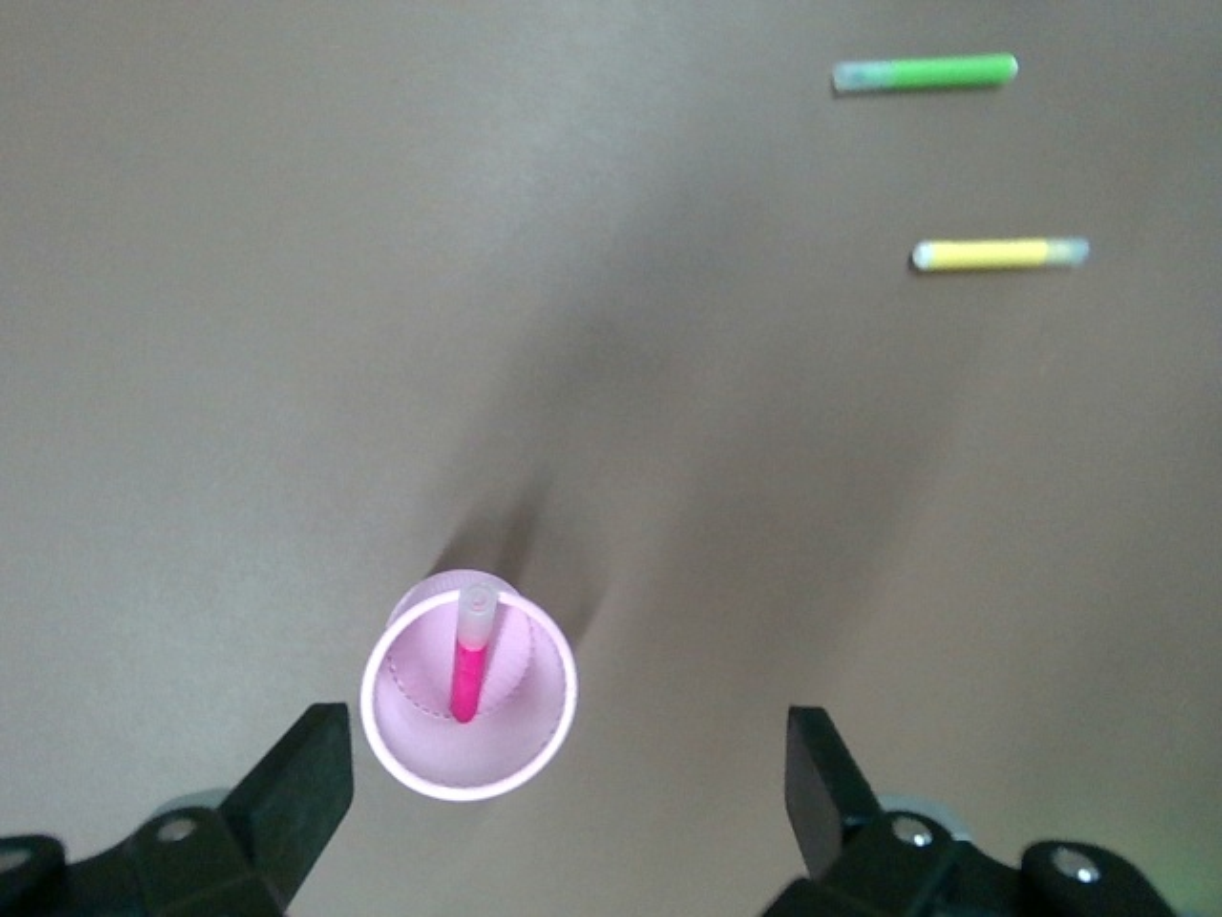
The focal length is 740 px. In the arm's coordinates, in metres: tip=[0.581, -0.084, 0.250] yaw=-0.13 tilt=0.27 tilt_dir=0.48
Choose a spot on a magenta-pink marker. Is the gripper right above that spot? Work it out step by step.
Magenta-pink marker: pixel (468, 665)
Where the gripper would land: (500, 610)
Gap right in the picture ≈ -0.018 m
Gap up in the picture ≈ -0.016 m
Picture right, in the arm's axes = (cos(yaw), sin(yaw)) = (cos(-0.13), sin(-0.13)) = (0.992, -0.130)
Picture up, in the arm's axes = (-sin(yaw), cos(yaw)) = (0.130, 0.992)
Move = gap right × picture right + gap up × picture up = -0.018 × (0.992, -0.130) + (-0.016) × (0.130, 0.992) = (-0.020, -0.014) m
Target = tip + move = (0.581, -0.084) + (-0.020, -0.014) = (0.561, -0.098) m
Length of the move = √((-0.020)² + (-0.014)²) = 0.024 m
Lined up (within 0.02 m)? 0.024 ≥ 0.02, so no
